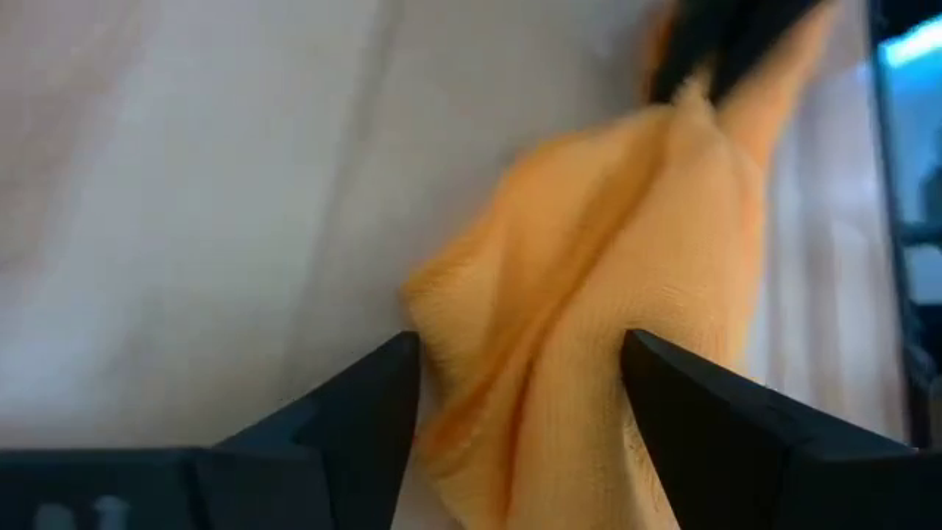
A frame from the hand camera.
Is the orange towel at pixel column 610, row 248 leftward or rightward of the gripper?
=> I'm going with right.
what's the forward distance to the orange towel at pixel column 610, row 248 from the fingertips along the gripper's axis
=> 0.014 m along the approach axis.
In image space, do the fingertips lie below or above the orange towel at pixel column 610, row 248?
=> The fingertips appear below the orange towel at pixel column 610, row 248 in the picture.
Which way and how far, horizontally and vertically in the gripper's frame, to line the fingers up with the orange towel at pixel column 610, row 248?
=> It's 0.022 m to the right and 0.021 m up in the gripper's frame.
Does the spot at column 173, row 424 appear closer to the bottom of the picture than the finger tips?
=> Yes.
